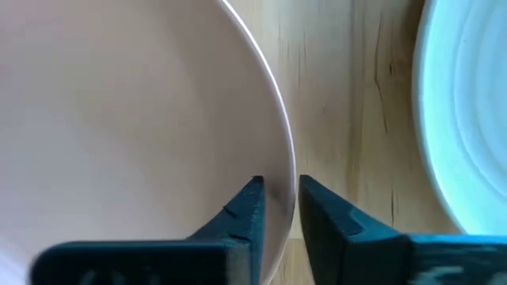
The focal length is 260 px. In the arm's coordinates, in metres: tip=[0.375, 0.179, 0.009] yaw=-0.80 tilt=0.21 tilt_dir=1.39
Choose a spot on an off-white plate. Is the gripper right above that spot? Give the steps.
Off-white plate: at (145, 123)
Going straight down, the gripper lands at: (283, 182)
Gap right in the picture ≈ -0.064 m
Gap up in the picture ≈ 0.025 m
Picture right, in the arm's axes = (cos(yaw), sin(yaw)) = (cos(-0.80), sin(-0.80)) = (0.697, -0.717)
Picture up, in the arm's axes = (-sin(yaw), cos(yaw)) = (0.717, 0.697)
Move = gap right * picture right + gap up * picture up = -0.064 * (0.697, -0.717) + 0.025 * (0.717, 0.697) = (-0.027, 0.063) m
Goal = tip + move = (0.375, 0.179) + (-0.027, 0.063) = (0.348, 0.242) m
Length of the move = sqrt((-0.027)^2 + 0.063^2) = 0.069 m
Lined up (within 0.02 m)? 0.069 >= 0.02, so no
